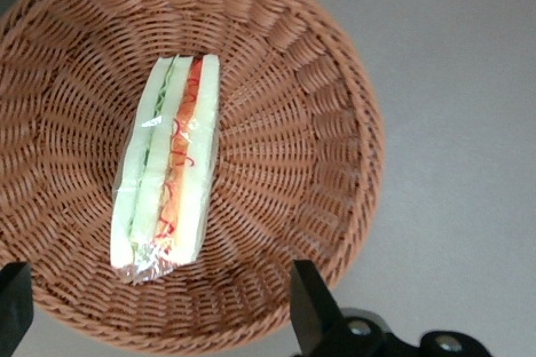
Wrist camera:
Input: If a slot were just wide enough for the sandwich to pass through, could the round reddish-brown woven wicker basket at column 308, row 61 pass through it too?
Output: No.
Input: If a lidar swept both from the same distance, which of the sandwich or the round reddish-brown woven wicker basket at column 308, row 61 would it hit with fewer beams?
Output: The sandwich.
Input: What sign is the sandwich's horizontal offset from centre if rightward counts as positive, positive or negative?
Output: Negative.
